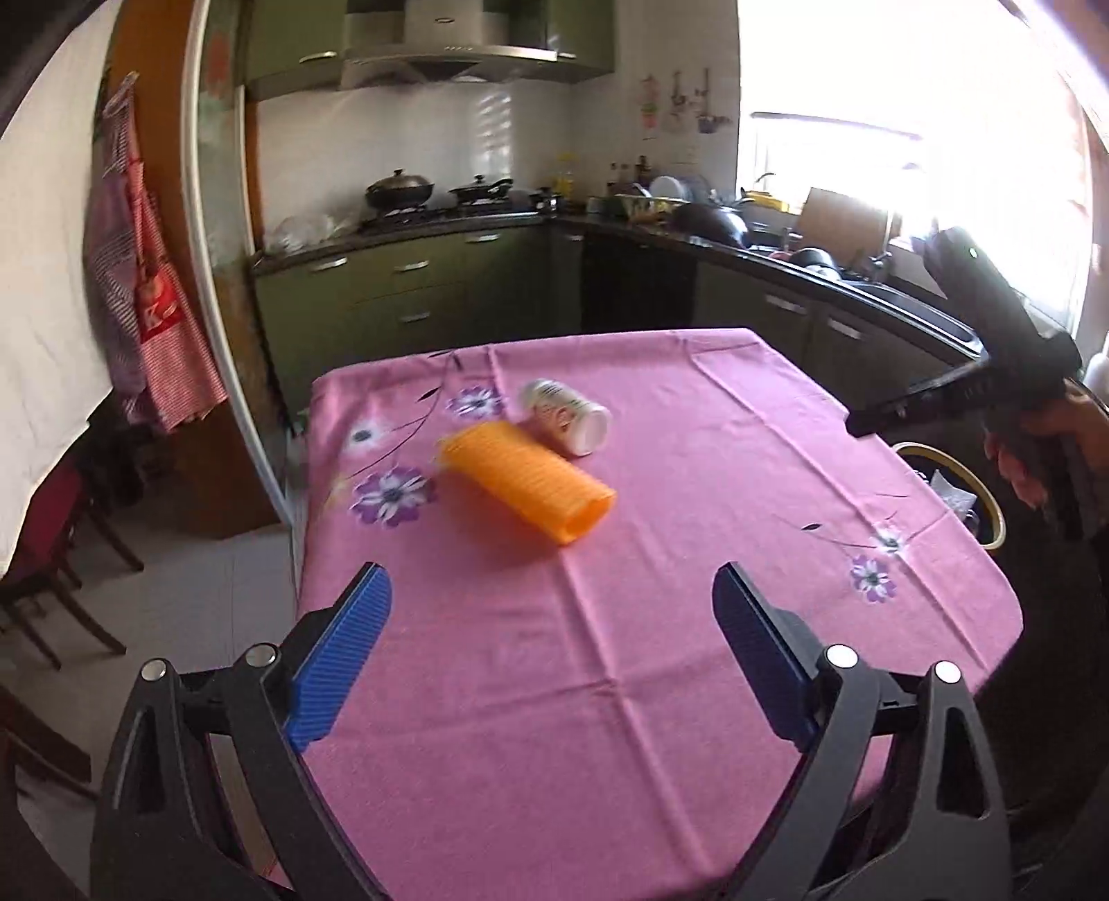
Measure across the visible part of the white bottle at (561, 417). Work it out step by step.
True span ~ 9.0 cm
Opposite edges: (520, 393), (604, 442)
Apparent span = sqrt((604 - 520)**2 + (442 - 393)**2) = 97 px
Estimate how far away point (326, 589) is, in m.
0.252
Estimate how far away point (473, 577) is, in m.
0.268
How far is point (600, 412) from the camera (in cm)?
35.4
